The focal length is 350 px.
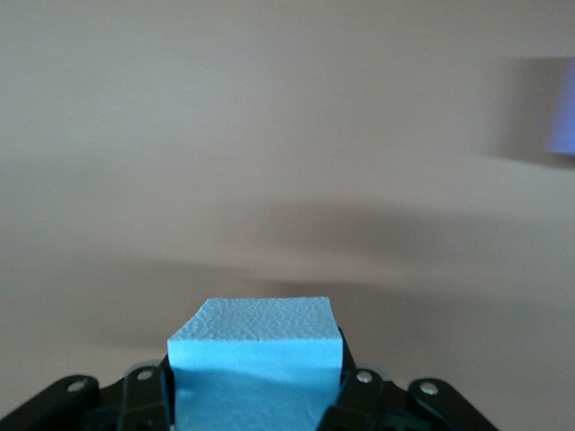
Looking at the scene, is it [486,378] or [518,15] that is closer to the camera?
[518,15]

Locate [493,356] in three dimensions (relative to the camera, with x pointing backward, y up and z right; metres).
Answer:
(-0.238, -0.096, 0.141)

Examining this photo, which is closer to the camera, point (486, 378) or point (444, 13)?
point (444, 13)

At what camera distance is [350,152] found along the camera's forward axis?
0.217 meters

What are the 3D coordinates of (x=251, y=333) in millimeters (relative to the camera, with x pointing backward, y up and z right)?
(-123, -41, -14)

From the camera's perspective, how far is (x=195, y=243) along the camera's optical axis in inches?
8.95

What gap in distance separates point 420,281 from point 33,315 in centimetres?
26.3

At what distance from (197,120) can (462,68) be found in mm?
165

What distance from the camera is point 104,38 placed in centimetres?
20.8

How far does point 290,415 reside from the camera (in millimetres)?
118

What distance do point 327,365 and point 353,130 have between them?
145 mm

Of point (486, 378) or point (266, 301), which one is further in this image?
point (486, 378)

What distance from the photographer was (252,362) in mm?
117

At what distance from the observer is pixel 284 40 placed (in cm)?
20.8

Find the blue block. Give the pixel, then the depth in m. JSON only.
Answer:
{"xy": [256, 360], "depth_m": 0.117}

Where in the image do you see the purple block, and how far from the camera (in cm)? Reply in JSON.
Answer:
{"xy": [561, 116], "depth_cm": 21.2}

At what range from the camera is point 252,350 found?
11.7 centimetres

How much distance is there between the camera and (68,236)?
227mm

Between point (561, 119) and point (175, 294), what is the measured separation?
26.9cm
